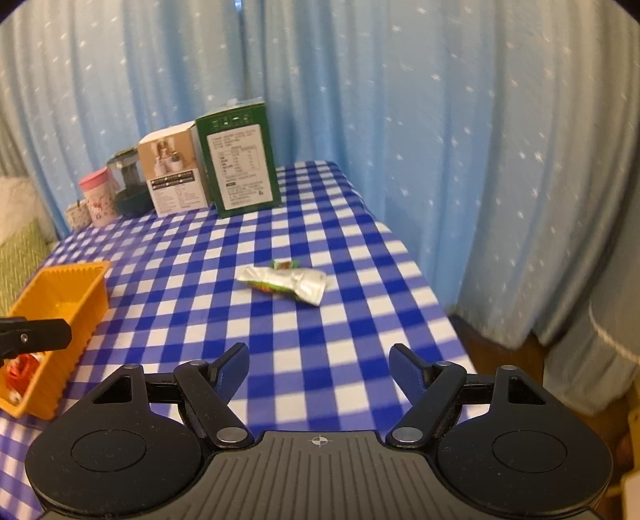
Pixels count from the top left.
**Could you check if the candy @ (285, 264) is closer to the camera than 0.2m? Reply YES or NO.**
NO

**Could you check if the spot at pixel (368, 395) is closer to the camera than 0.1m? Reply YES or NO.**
NO

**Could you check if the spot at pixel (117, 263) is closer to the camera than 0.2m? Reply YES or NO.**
NO

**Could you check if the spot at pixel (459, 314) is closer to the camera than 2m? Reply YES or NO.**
YES

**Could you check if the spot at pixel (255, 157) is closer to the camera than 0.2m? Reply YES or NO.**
NO

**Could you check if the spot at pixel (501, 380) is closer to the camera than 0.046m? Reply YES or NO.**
NO

